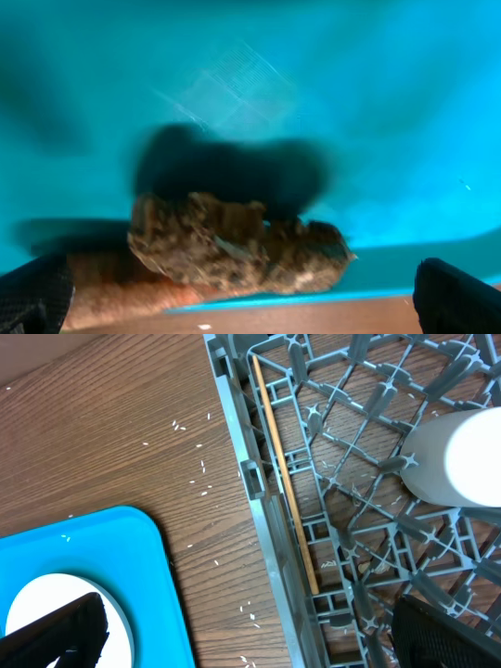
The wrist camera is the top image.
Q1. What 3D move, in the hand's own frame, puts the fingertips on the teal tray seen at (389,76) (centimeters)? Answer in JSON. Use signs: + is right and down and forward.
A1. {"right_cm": 4.2, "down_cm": -4.5, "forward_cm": 2.9}

